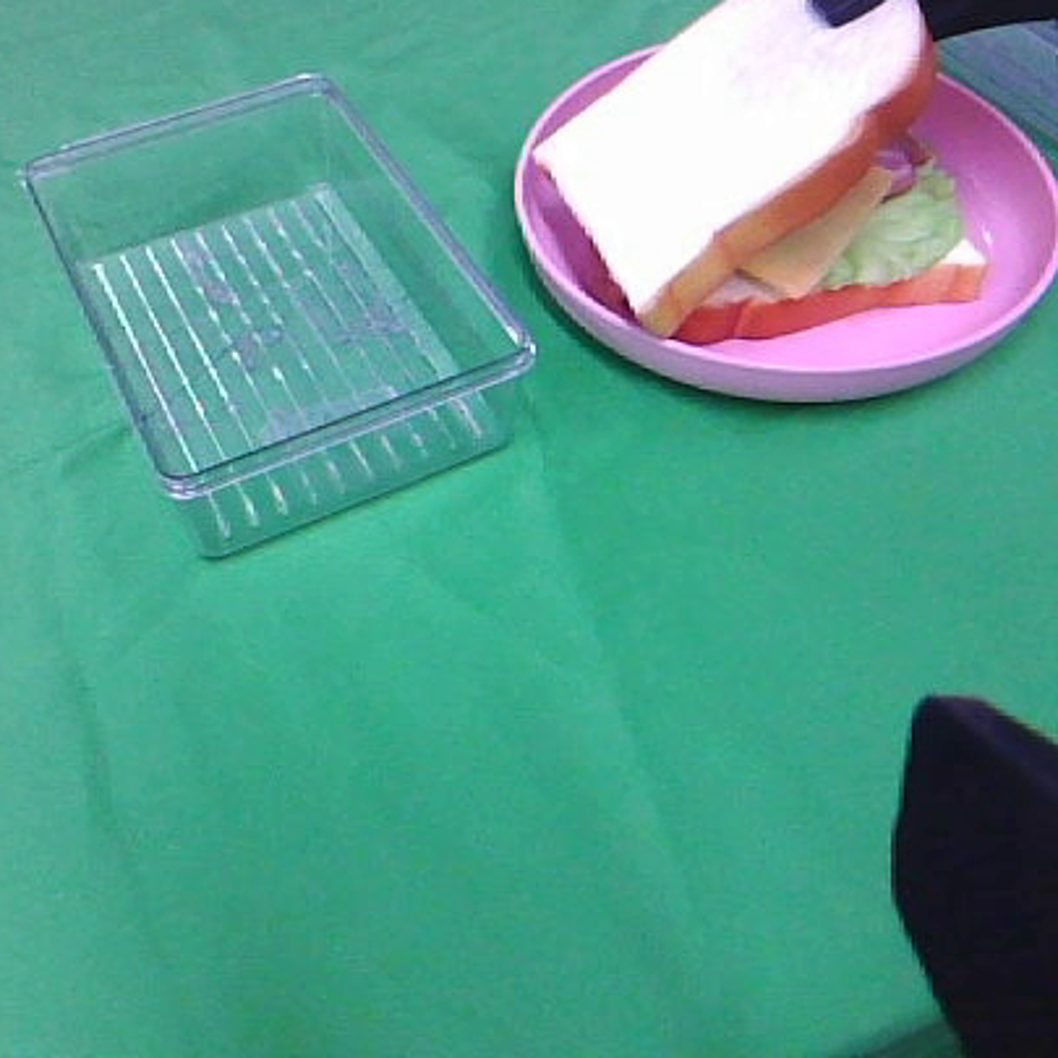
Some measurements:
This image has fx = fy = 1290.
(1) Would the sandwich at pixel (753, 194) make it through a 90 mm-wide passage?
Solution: no
